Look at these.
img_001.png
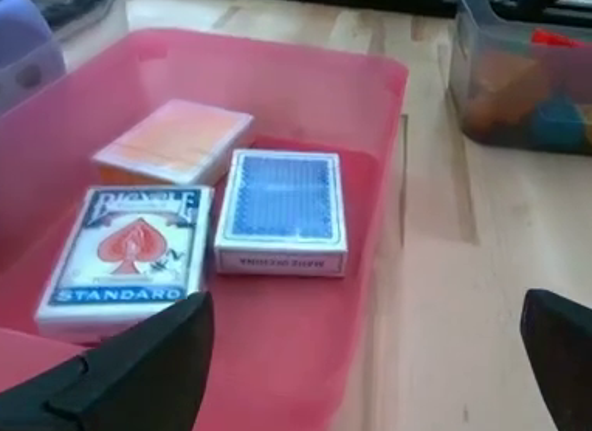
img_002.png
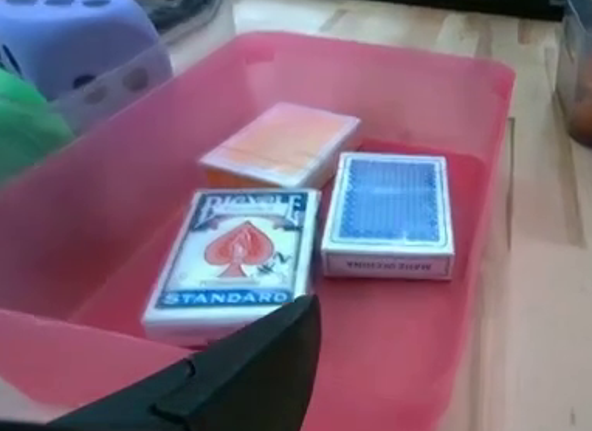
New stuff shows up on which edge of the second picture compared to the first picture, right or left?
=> Left.
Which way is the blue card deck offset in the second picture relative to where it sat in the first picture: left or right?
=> Right.
